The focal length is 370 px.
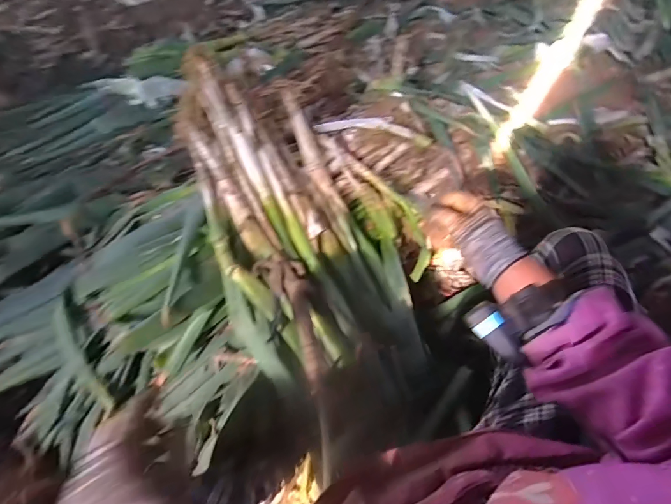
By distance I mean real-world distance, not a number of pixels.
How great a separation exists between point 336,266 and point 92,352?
44.2cm

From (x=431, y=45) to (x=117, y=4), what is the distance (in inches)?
51.19

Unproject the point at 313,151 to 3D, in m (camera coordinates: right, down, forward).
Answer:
(-0.042, -0.208, 0.766)

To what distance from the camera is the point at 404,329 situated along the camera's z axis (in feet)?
2.248

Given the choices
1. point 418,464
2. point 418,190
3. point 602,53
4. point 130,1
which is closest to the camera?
point 418,464

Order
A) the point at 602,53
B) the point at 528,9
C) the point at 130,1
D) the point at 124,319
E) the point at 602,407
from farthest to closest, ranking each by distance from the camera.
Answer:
the point at 130,1, the point at 528,9, the point at 602,53, the point at 124,319, the point at 602,407

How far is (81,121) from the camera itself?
1.055m

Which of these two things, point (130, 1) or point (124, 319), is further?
point (130, 1)

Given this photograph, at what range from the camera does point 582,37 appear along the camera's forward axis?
1.176m

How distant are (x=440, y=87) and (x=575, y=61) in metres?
0.483

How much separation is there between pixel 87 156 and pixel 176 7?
2.674ft

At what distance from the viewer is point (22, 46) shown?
1426mm

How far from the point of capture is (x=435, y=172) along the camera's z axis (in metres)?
0.825

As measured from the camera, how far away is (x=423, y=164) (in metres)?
0.832

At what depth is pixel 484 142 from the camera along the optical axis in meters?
0.848

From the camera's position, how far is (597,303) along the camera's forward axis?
33.1cm

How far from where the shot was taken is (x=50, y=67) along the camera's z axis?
1368 mm

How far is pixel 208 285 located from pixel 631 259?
0.974 m

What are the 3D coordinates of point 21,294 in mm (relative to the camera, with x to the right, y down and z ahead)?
(-584, 76, 761)

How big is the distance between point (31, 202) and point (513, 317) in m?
0.984

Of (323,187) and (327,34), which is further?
(327,34)

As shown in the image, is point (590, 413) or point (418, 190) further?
point (418, 190)

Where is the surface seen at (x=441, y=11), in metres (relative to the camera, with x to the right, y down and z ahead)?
(0.394, -0.885, 1.295)
